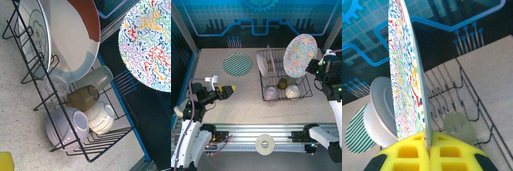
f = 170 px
The white bowl at x=99, y=117, left or right of the fingertips, and how much? I need it in m. -> Should be 0.015 m right.
How should I move — left/right, up/down — so the gripper aims at the red-and-white plate at x=71, y=38? I need it in m. -> 0.062 m left and 0.025 m up, then it's aligned.
The brown cup at x=83, y=97, left of the hand or right of it? -> Left, no doubt.
How far in front of the end effector tip, along its axis, is the white bowl at x=99, y=117? I need it in m. -> 0.361 m from the fingertips.
How far forward is the brown cup at x=83, y=97, measured from the fingertips along where the gripper points? I need it in m. -> That'd be 0.352 m.
